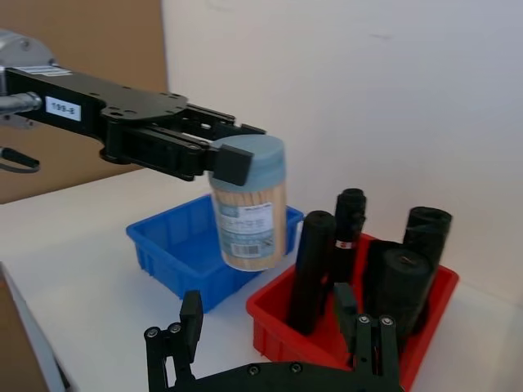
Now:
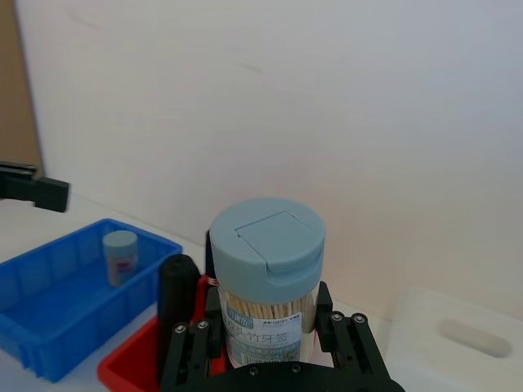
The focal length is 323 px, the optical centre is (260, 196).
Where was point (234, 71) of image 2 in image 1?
[362, 41]
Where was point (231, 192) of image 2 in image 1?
[350, 164]
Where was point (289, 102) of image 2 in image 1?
[423, 69]
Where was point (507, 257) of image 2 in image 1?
out of view
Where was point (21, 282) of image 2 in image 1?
[170, 232]
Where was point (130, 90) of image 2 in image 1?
[254, 68]
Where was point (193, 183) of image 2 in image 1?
[310, 155]
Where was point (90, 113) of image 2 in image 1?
[215, 92]
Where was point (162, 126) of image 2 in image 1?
[283, 101]
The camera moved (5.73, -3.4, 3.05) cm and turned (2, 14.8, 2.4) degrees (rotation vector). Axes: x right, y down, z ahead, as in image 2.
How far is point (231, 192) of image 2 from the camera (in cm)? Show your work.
Same point in image 1: (350, 164)
Lens distortion: small
Without the rotation = (350, 164) rotated by (-2, -14.8, -2.4) degrees = (263, 174)
Parallax in x = 263 - 231 = 32 px
Pixels from centre = 263 - 260 = 3 px
Depth = (focal length * move right - pixels from centre * move ahead) / parallax = (323 * 5.73 - 3 * 3.05) / 32 = (1850.79 - 9.15) / 32 = 1841.64 / 32 = 57.6 cm
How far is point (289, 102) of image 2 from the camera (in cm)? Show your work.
Same point in image 1: (423, 69)
Lens distortion: small
Without the rotation = (423, 69) rotated by (-2, -14.8, -2.4) degrees = (323, 88)
Parallax in x = 323 - 289 = 34 px
Pixels from centre = 323 - 260 = 63 px
Depth = (focal length * move right - pixels from centre * move ahead) / parallax = (323 * 5.73 - 63 * 3.05) / 34 = (1850.79 - 192.15) / 34 = 1658.64 / 34 = 48.8 cm
